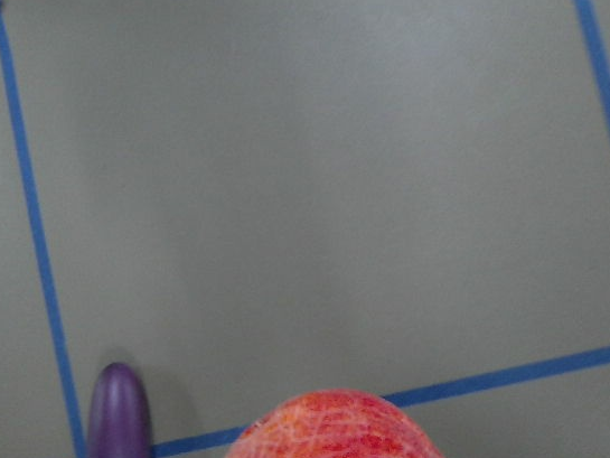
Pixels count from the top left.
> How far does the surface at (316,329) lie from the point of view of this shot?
Its depth is about 13.7 inches.
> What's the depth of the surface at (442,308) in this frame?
Approximately 13.2 inches.
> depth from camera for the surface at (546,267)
Close to 12.9 inches.
